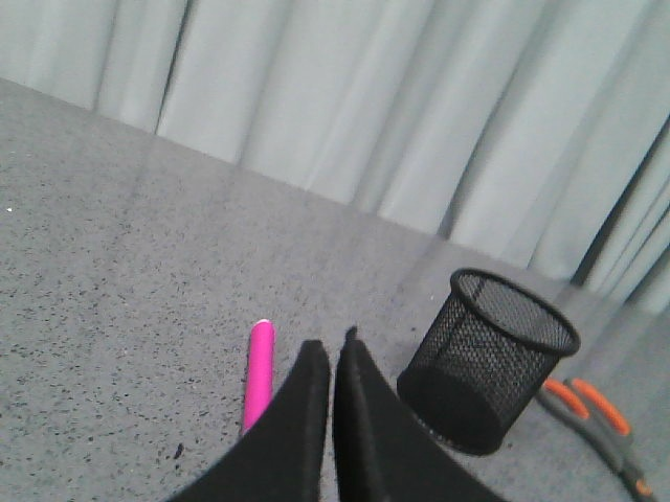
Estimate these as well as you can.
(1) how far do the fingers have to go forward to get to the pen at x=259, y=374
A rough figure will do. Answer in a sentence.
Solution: The approach-axis offset between the TCP and the pen at x=259, y=374 is 16cm.
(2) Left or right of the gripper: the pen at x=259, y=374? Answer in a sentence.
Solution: The pen at x=259, y=374 is positioned to the gripper's left.
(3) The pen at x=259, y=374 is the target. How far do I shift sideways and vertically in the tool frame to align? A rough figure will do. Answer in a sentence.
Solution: To line the gripper up with the pen at x=259, y=374 in its own frame, it should move 4cm left and 12cm down.
